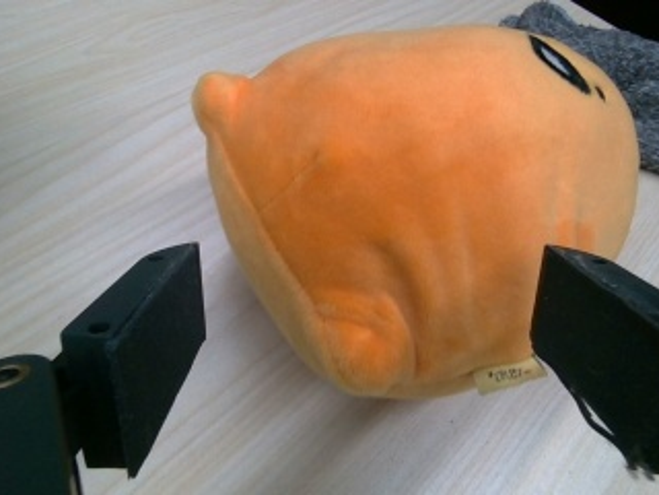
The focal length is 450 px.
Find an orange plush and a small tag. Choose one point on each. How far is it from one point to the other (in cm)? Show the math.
Orange plush: at (425, 151), depth ≈ 11.4 cm
Small tag: at (501, 376), depth ≈ 12.7 cm
Gap across the image ≈ 6.6 cm
Depth gap = 12.7 - 11.4 = 1.3 cm
Total distance = √(gap across the image² + depth gap²) = √(6.6² + 1.3²) = 6.7 cm
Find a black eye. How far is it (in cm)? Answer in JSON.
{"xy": [555, 60], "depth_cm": 13.2}
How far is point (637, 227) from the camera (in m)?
0.24
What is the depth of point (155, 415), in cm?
7.7
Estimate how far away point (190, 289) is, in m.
0.10
